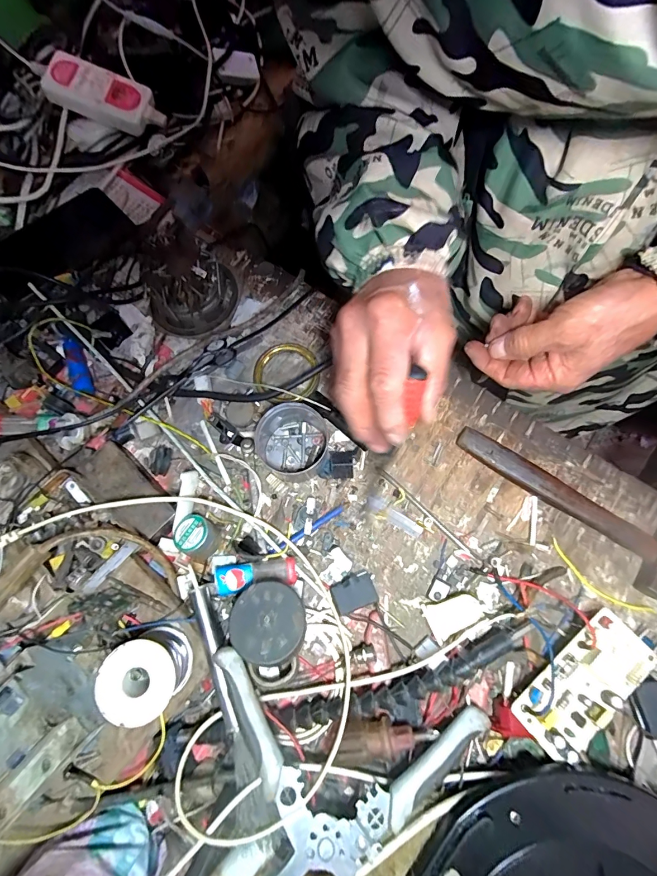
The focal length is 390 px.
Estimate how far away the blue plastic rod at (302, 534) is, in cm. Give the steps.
Opposite edges: (276, 552), (345, 506)
True size ≈ 7.8 cm
Apparent size = √((345 - 276)² + (552 - 506)²) = 83 px
Distance from the camera = focal length × true size / apparent size = 390 × 7.8 / 83 = 36.7 cm
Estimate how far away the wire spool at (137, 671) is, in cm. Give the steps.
Opposite edges: (142, 633), (142, 727)
True size ≈ 7.0 cm
Apparent size = 727 - 633 = 94 px
Distance from the camera = focal length × true size / apparent size = 390 × 7.0 / 94 = 29.0 cm
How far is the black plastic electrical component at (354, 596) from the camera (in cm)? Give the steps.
Opposite edges: (332, 601), (374, 584)
True size ≈ 3.9 cm
Apparent size = √((374 - 332)² + (601 - 584)²) = 45 px
Distance from the camera = focal length × true size / apparent size = 390 × 3.9 / 45 = 33.8 cm
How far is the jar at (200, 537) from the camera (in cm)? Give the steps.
Opposite edges: (178, 523), (215, 552)
True size ≈ 4.3 cm
Apparent size = √((215 - 178)² + (552 - 523)²) = 47 px
Distance from the camera = focal length × true size / apparent size = 390 × 4.3 / 47 = 35.7 cm
